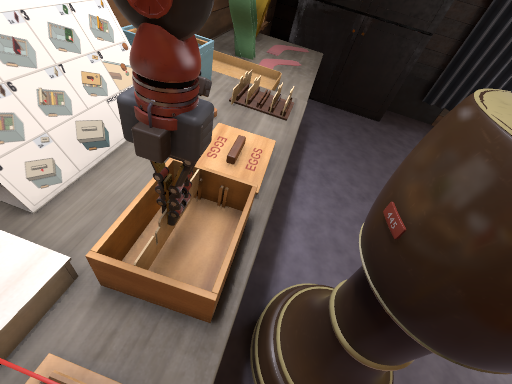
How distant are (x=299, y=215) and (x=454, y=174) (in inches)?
51.72

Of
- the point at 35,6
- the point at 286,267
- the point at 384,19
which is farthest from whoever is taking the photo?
the point at 384,19

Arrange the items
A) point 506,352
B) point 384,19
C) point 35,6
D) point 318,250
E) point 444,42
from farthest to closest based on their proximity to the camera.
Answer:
point 444,42 → point 384,19 → point 318,250 → point 35,6 → point 506,352

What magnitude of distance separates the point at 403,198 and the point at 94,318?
488mm

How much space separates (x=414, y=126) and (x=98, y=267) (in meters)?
3.512

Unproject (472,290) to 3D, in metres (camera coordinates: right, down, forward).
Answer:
(0.268, 0.122, 0.313)

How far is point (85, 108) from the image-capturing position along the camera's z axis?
0.521 meters

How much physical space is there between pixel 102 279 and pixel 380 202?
47.9cm

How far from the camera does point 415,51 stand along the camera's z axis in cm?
236.3

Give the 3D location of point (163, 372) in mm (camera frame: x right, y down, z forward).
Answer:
(-118, 230, 322)

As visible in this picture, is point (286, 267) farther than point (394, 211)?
Yes

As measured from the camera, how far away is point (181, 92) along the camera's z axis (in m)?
0.241

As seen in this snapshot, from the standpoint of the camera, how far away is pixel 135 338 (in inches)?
13.41

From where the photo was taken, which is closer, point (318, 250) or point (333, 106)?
point (318, 250)

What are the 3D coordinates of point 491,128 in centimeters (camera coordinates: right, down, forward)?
(27.9, -7.5, 29.9)

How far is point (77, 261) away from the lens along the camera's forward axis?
1.294ft

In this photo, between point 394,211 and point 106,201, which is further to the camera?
point 106,201

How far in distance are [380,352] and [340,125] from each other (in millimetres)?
2371

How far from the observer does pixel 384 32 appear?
7.679ft

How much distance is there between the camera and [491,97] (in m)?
0.362

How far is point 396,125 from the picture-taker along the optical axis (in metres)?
2.923

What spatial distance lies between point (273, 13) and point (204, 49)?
2563 millimetres

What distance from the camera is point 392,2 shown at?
219.3cm
